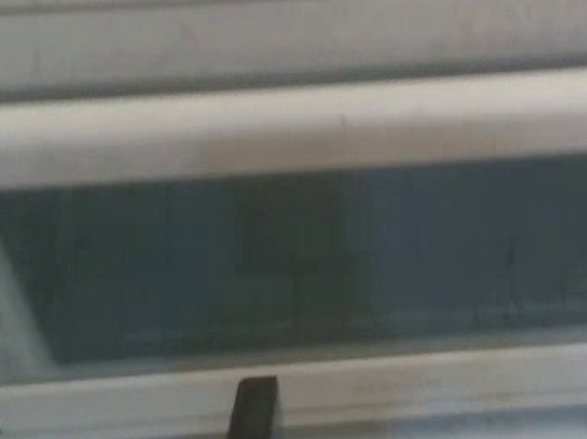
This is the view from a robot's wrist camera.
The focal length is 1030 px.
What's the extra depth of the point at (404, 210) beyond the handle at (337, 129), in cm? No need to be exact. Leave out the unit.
7
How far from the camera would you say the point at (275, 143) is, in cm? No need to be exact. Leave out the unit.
29
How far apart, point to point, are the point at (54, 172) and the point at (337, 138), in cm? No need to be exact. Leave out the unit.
8
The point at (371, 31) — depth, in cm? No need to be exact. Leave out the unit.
32
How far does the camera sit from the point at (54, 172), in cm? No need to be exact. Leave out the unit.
29
